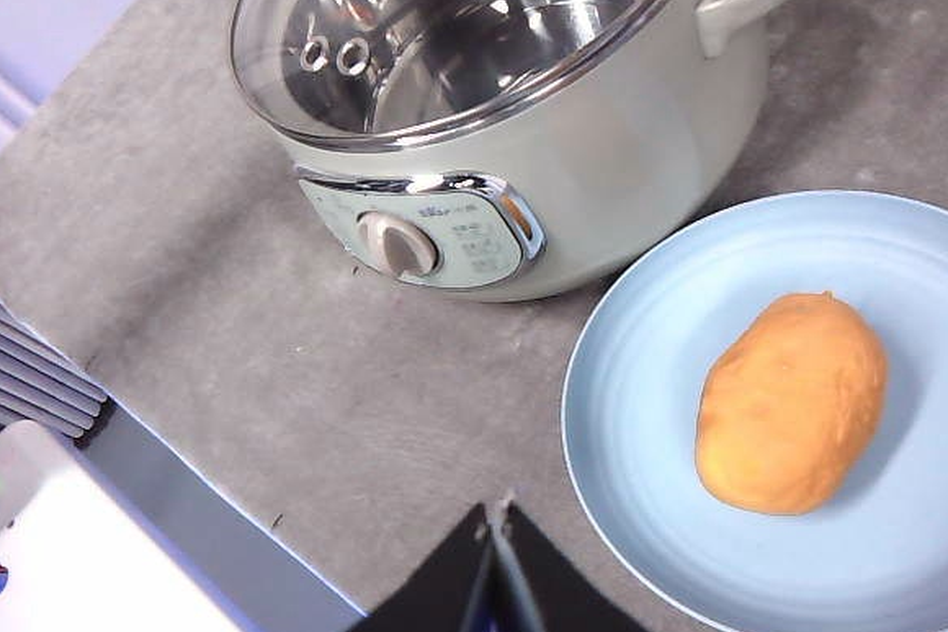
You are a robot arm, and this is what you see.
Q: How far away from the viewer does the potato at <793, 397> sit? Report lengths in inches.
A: 10.4 in
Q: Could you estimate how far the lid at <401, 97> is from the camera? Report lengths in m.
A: 0.425 m
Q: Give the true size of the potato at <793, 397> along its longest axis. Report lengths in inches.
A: 3.4 in
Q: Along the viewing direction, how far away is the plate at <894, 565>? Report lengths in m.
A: 0.276 m
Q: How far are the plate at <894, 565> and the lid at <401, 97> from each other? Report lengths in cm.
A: 34.3 cm
